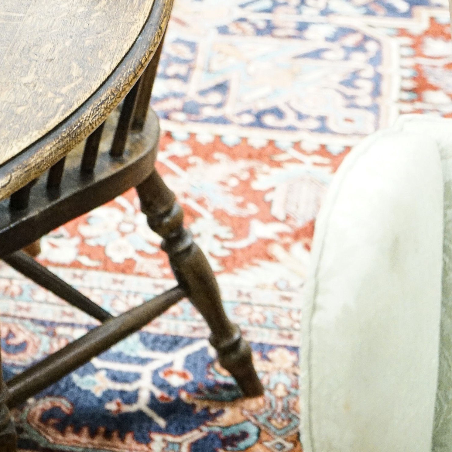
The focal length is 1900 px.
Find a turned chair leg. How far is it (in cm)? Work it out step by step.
Position in the image: (197, 283)
Edges: (147, 178), (255, 395)
Size in pixels = sqrt((255 - 147)^2 + (395 - 178)^2) = 242 px
Real size ≈ 31.6 cm
Distance from the camera = focal length * real size / size in pixels = 1900 * 31.6 / 242 = 248.1 cm
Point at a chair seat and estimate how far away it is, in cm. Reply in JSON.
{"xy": [44, 204], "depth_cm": 217.7}
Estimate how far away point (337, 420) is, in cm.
150.0
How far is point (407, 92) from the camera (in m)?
3.28
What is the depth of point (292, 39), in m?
3.50
